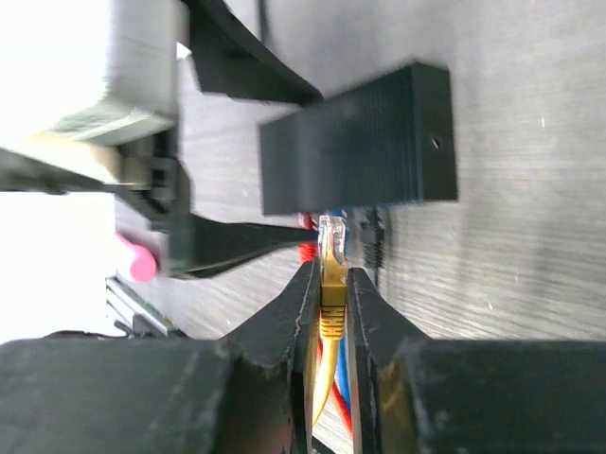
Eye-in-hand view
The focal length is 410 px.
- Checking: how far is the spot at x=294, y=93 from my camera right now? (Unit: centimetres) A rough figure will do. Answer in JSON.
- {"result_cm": 26}
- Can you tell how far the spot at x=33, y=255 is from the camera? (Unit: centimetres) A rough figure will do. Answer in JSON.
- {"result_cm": 75}
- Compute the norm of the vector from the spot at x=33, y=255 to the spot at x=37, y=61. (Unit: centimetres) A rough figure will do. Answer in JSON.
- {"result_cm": 76}
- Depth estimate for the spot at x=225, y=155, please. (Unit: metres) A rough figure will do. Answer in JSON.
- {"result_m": 0.40}
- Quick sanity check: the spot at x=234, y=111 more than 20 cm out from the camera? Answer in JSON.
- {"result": true}
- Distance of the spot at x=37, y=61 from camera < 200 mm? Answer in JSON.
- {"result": true}
